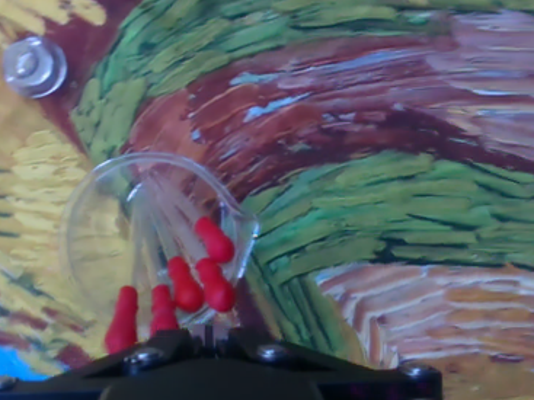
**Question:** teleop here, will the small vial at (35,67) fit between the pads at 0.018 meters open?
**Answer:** no

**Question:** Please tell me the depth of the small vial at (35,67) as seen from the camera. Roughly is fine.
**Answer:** 41 centimeters

